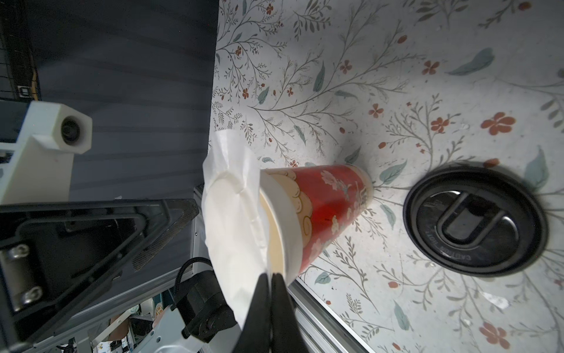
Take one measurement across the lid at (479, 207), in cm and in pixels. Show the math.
True size: about 8.4 cm
Edge pixels: (460, 272), (490, 170)
Size in the image = sqrt((490 - 460)^2 + (272 - 170)^2) = 106 px
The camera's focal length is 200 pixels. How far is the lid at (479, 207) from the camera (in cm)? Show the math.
Depth = focal length * true size / size in the image = 200 * 8.4 / 106 = 15.8 cm
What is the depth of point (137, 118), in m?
0.419
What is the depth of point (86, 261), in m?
0.107
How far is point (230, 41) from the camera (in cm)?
38.6
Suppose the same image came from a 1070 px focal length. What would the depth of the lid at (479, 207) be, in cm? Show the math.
Depth = focal length * true size / size in the image = 1070 * 8.4 / 106 = 84.8 cm
